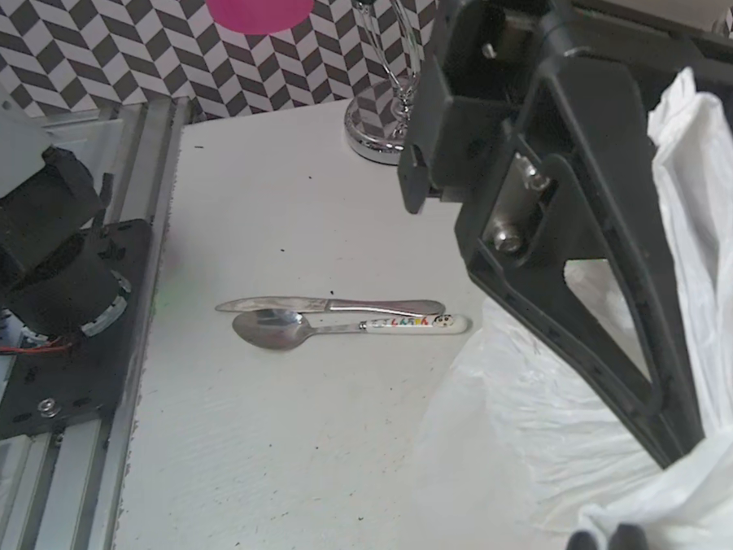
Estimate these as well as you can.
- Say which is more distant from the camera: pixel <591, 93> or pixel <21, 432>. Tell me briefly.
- Farther: pixel <21, 432>
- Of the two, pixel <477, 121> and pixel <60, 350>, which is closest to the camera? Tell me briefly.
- Pixel <477, 121>, I think.
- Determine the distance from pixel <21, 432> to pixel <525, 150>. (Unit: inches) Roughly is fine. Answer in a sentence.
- It's about 19 in.
